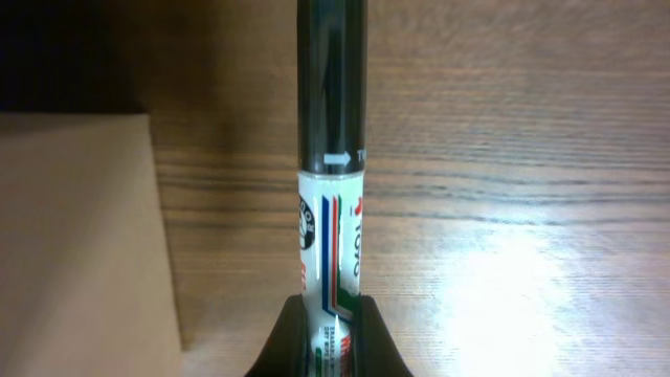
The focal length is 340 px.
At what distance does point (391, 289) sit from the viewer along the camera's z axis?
175mm

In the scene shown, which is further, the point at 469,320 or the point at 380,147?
the point at 469,320

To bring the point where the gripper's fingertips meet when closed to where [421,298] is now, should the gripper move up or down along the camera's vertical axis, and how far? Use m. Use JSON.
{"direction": "down", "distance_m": 0.023}

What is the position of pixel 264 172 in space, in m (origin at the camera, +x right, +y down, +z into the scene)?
(-0.031, -0.007, 0.155)

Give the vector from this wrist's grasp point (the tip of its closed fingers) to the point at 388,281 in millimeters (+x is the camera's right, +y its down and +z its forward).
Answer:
(29, 13, 78)

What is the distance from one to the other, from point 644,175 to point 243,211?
0.187 metres

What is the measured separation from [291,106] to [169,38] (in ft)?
0.184

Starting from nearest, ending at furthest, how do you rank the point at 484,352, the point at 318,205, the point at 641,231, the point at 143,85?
the point at 318,205 < the point at 143,85 < the point at 641,231 < the point at 484,352

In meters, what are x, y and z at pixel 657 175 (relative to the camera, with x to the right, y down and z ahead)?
(0.150, -0.005, 0.155)

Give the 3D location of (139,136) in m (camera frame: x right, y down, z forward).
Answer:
(-0.080, -0.021, 0.141)

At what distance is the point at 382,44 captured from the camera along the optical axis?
0.453ft

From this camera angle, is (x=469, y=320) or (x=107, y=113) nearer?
(x=107, y=113)

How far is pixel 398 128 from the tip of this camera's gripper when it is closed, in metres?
0.086

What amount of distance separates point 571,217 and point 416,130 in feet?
0.288

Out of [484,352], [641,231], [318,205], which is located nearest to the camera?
[318,205]

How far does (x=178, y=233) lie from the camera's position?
0.165 metres

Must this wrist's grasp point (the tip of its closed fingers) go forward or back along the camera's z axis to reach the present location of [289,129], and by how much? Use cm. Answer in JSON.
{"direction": "forward", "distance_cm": 5.4}

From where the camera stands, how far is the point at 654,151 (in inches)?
5.95

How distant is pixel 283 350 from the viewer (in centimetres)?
6.3

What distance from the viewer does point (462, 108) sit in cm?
14.6

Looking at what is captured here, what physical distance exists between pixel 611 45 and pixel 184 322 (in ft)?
0.778

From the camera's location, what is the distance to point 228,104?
0.477ft

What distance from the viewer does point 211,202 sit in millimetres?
160

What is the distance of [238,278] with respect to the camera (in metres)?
0.173

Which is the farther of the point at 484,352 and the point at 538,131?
the point at 484,352

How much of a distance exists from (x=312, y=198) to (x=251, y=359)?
0.486 feet

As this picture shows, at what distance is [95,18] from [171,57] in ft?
0.105
